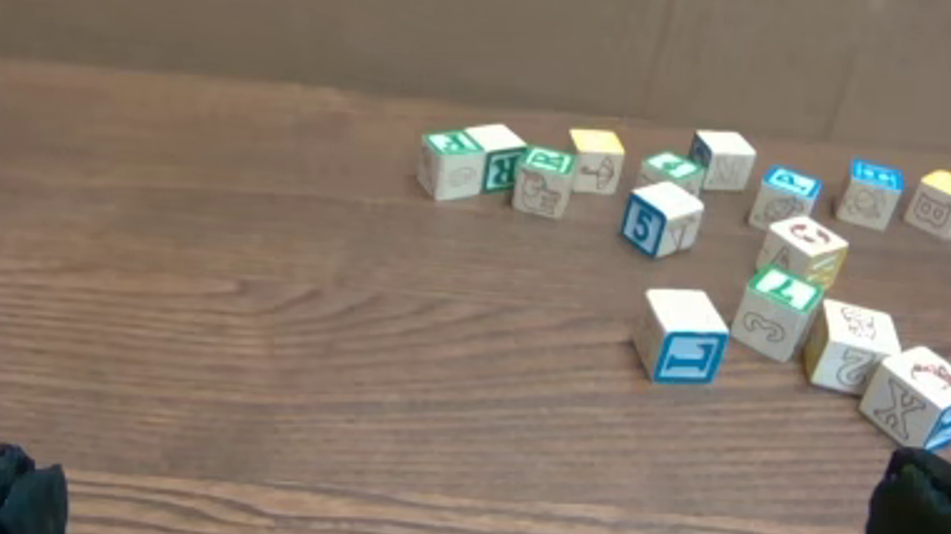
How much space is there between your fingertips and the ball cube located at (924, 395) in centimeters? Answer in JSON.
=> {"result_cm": 31.7}
